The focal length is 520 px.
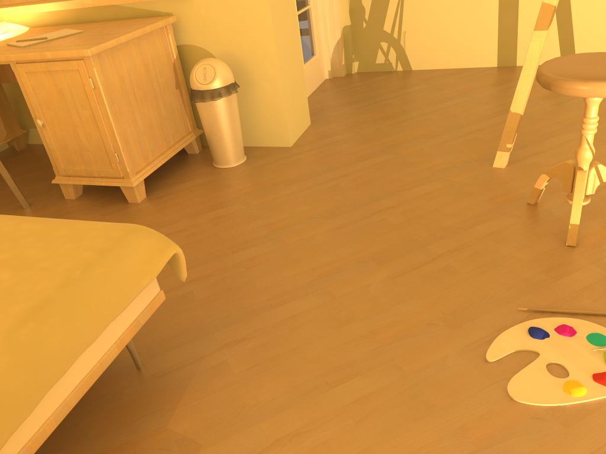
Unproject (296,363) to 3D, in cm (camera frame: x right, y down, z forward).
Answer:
(-2, 38, 147)

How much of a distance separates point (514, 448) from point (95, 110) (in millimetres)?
2020

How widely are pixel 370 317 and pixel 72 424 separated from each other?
34.4 inches

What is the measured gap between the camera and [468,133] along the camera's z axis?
2.69 meters

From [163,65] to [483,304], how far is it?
1.93 metres

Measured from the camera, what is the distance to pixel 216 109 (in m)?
2.55

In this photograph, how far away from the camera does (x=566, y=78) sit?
155 cm

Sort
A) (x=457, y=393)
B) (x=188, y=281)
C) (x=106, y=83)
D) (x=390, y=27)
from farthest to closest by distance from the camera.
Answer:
(x=390, y=27) > (x=106, y=83) > (x=188, y=281) > (x=457, y=393)

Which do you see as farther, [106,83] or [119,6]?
[119,6]

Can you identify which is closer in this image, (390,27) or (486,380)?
(486,380)

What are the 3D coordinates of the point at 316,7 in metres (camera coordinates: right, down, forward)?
(0.10, -1.51, 3.63)

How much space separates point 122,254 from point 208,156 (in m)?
1.65

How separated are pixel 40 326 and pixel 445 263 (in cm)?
124

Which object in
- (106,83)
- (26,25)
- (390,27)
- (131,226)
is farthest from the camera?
(390,27)

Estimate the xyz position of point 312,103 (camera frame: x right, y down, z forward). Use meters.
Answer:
(0.06, -0.81, 3.44)

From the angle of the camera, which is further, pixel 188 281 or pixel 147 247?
pixel 188 281

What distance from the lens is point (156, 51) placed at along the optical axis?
2.57 m

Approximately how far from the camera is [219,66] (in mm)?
2493

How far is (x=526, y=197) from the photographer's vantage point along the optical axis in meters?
2.07

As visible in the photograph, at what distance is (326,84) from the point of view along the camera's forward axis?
12.4ft

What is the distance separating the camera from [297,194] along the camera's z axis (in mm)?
2354

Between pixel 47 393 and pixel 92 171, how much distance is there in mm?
1536

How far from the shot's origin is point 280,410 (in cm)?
134
